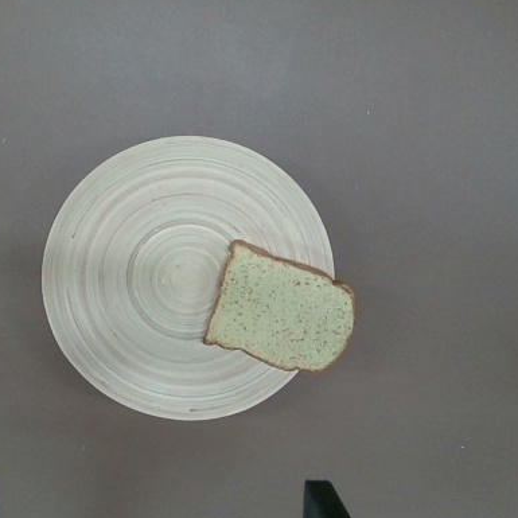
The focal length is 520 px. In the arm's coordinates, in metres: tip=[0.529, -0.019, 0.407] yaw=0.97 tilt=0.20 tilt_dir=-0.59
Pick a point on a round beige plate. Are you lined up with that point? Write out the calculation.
Round beige plate: pixel (144, 232)
Where the gripper would land: (173, 241)
Error right in the picture ≈ -0.030 m
Error up in the picture ≈ 0.012 m
Picture right, in the arm's axes = (cos(yaw), sin(yaw)) = (cos(0.97), sin(0.97)) = (0.565, 0.825)
Picture up, in the arm's axes = (-sin(yaw), cos(yaw)) = (-0.825, 0.565)
Move = error right × picture right + error up × picture up = -0.030 × (0.565, 0.825) + 0.012 × (-0.825, 0.565) = (-0.027, -0.018) m
Goal = tip + move = (0.529, -0.019) + (-0.027, -0.018) = (0.502, -0.037) m
Length of the move = √((-0.027)² + (-0.018)²) = 0.032 m
Lined up (within 0.02 m)? 0.032 ≥ 0.02, so no
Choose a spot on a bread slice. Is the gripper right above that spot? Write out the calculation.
Bread slice: pixel (281, 310)
Where the gripper would land: (173, 241)
Error right in the picture ≈ 0.109 m
Error up in the picture ≈ -0.066 m
Picture right, in the arm's axes = (cos(yaw), sin(yaw)) = (cos(0.97), sin(0.97)) = (0.565, 0.825)
Picture up, in the arm's axes = (-sin(yaw), cos(yaw)) = (-0.825, 0.565)
Move = error right × picture right + error up × picture up = 0.109 × (0.565, 0.825) + (-0.066) × (-0.825, 0.565) = (0.116, 0.053) m
Goal = tip + move = (0.529, -0.019) + (0.116, 0.053) = (0.645, 0.034) m
Length of the move = √(0.116² + 0.053²) = 0.128 m
Lined up (within 0.02 m)? 0.128 ≥ 0.02, so no
